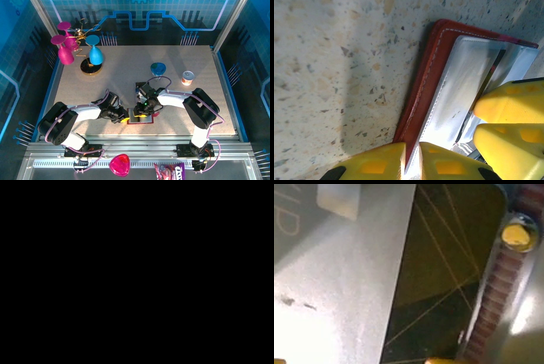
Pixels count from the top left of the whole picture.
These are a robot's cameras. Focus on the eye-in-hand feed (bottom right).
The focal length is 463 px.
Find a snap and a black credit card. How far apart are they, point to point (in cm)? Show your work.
Snap: pixel (515, 236), depth ≈ 7.0 cm
Black credit card: pixel (450, 265), depth ≈ 7.9 cm
Gap in the image plane ≈ 1.0 cm
Depth gap = 7.9 − 7.0 = 0.9 cm
Straight-line distance = √(gap in the image plane² + depth gap²) = √(1.0² + 0.9²) = 1.3 cm
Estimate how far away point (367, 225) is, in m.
0.084
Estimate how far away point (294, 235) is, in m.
0.096
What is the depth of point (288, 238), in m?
0.098
